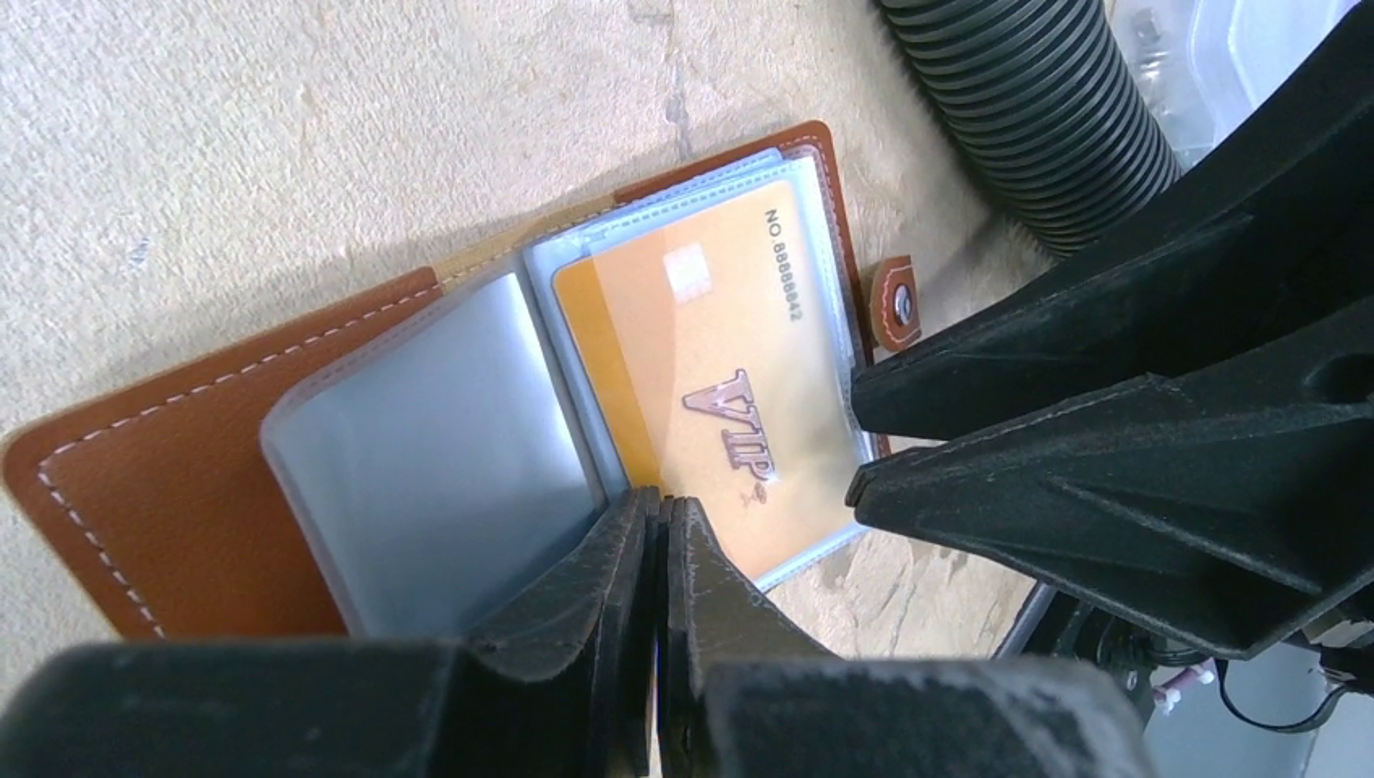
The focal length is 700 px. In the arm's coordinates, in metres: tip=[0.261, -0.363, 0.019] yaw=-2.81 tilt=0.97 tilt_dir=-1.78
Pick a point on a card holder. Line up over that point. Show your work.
Card holder: at (140, 482)
Going straight down, the gripper lands at: (638, 502)
Offset right in the picture ≈ -0.087 m
Offset up in the picture ≈ 0.014 m
Picture right, in the arm's axes = (cos(yaw), sin(yaw)) = (cos(-2.81), sin(-2.81)) = (-0.946, -0.326)
Picture up, in the arm's axes = (-sin(yaw), cos(yaw)) = (0.326, -0.946)
Move = offset right * picture right + offset up * picture up = -0.087 * (-0.946, -0.326) + 0.014 * (0.326, -0.946) = (0.087, 0.015) m
Goal = tip + move = (0.261, -0.363) + (0.087, 0.015) = (0.348, -0.348) m
Distance to move = sqrt(0.087^2 + 0.015^2) = 0.088 m
Lined up before the move (within 0.02 m)? 0.088 >= 0.02, so no
